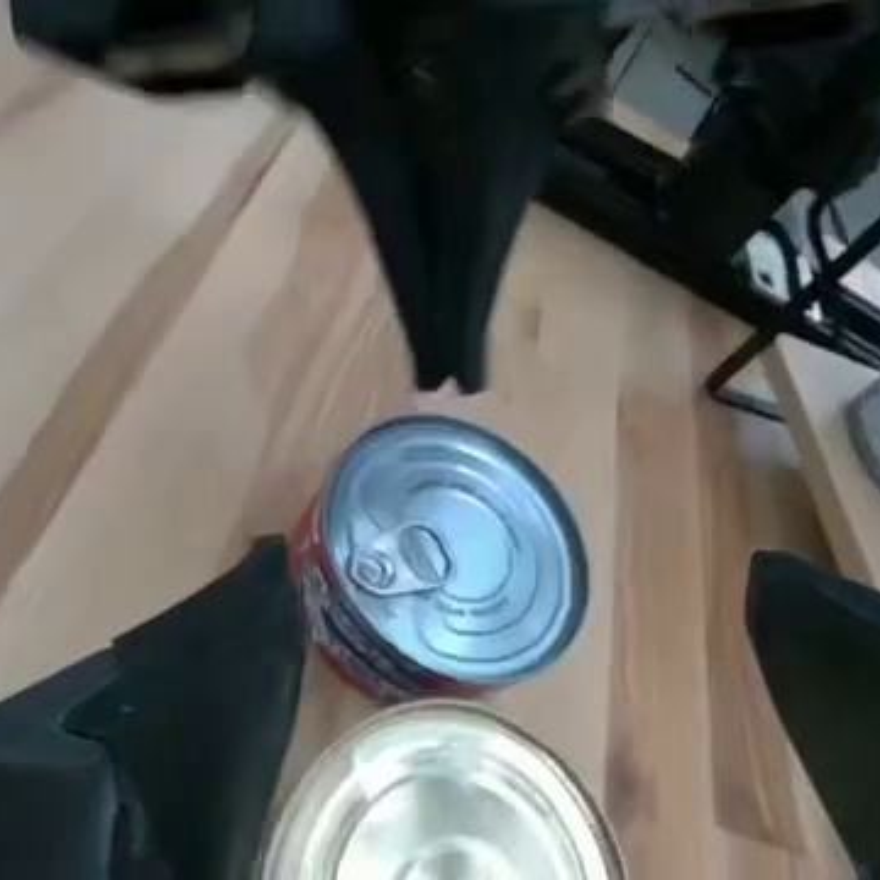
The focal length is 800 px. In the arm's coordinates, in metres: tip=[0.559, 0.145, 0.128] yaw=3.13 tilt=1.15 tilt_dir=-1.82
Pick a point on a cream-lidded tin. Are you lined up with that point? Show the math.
Cream-lidded tin: pixel (436, 795)
Where the gripper would land if lowered straight down: (331, 773)
Offset right in the picture ≈ 0.024 m
Offset up in the picture ≈ -0.001 m
Picture right, in the arm's axes = (cos(yaw), sin(yaw)) = (cos(3.13), sin(3.13)) = (-1.000, 0.012)
Picture up, in the arm's axes = (-sin(yaw), cos(yaw)) = (-0.012, -1.000)
Move = offset right × picture right + offset up × picture up = 0.024 × (-1.000, 0.012) + (-0.001) × (-0.012, -1.000) = (-0.024, 0.001) m
New position = tip + move = (0.559, 0.145) + (-0.024, 0.001) = (0.535, 0.146) m
Length of the move = √((-0.024)² + 0.001²) = 0.024 m
Lined up (within 0.02 m)? 0.024 ≥ 0.02, so no
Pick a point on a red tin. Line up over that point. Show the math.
Red tin: pixel (446, 568)
Where the gripper would land if lowered straight down: (331, 773)
Offset right in the picture ≈ 0.027 m
Offset up in the picture ≈ 0.061 m
Picture right, in the arm's axes = (cos(yaw), sin(yaw)) = (cos(3.13), sin(3.13)) = (-1.000, 0.012)
Picture up, in the arm's axes = (-sin(yaw), cos(yaw)) = (-0.012, -1.000)
Move = offset right × picture right + offset up × picture up = 0.027 × (-1.000, 0.012) + 0.061 × (-0.012, -1.000) = (-0.028, -0.061) m
New position = tip + move = (0.559, 0.145) + (-0.028, -0.061) = (0.531, 0.084) m
Length of the move = √((-0.028)² + (-0.061)²) = 0.067 m
Lined up before moving (within 0.02 m)? 0.067 ≥ 0.02, so no
